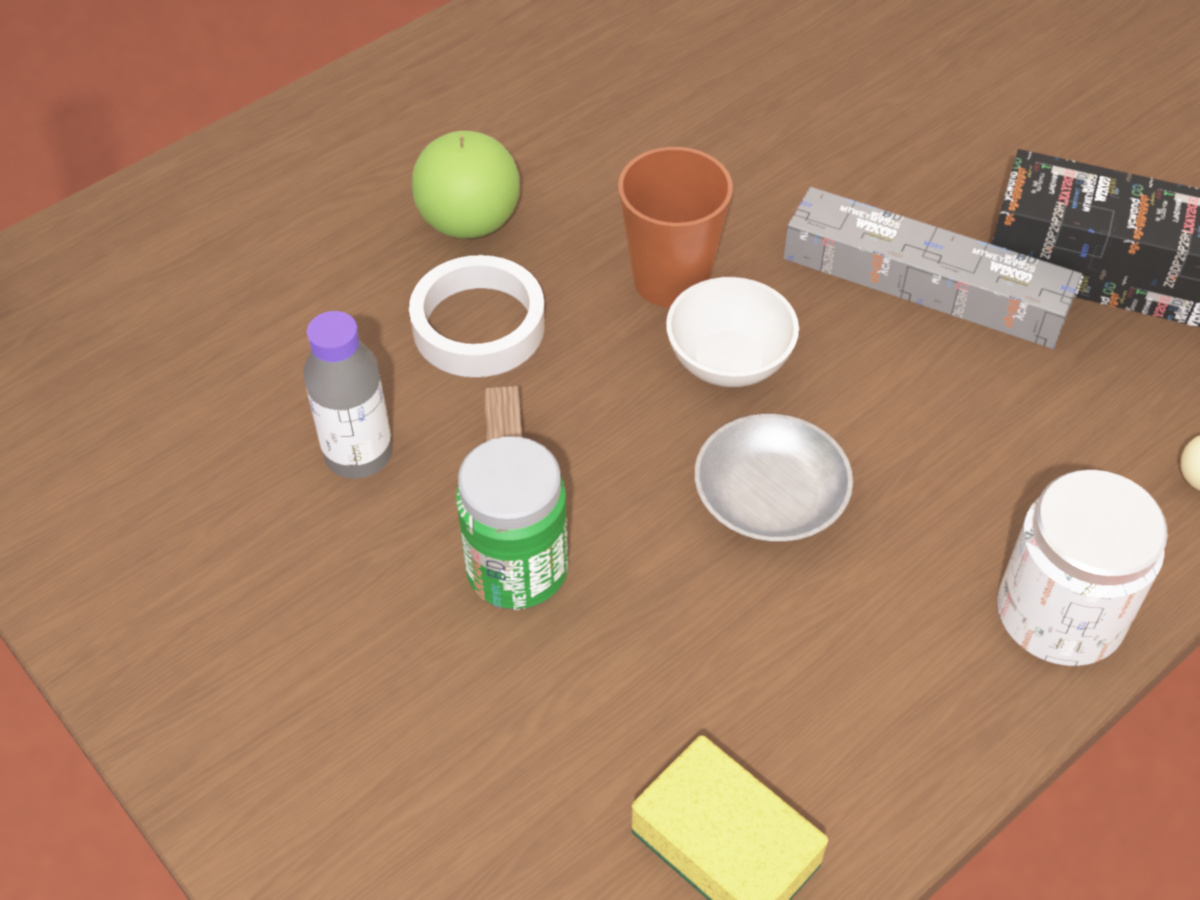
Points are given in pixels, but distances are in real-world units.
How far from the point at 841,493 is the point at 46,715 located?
1321mm

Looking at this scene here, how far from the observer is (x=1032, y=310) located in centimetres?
108.1

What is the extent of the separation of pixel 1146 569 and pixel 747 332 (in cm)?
34.4

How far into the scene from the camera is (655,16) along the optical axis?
1.330 m

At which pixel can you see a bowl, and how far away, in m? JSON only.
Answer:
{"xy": [773, 477], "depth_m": 1.028}

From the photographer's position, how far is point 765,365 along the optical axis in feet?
3.554

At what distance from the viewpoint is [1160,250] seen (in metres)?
1.070

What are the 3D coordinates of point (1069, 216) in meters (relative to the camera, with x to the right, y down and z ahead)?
(0.330, -0.164, 1.086)

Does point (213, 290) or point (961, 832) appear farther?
point (213, 290)

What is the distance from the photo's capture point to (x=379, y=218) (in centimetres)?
118.3

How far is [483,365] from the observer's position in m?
1.078

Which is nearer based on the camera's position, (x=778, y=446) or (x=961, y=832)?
(x=961, y=832)

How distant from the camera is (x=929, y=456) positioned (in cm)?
104.3

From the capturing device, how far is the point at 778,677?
94.2cm

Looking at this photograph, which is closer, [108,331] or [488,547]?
[488,547]

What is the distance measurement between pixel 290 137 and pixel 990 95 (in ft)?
1.871

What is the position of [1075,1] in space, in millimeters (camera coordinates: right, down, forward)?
(412, -389, 1340)

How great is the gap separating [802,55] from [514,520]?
0.593m
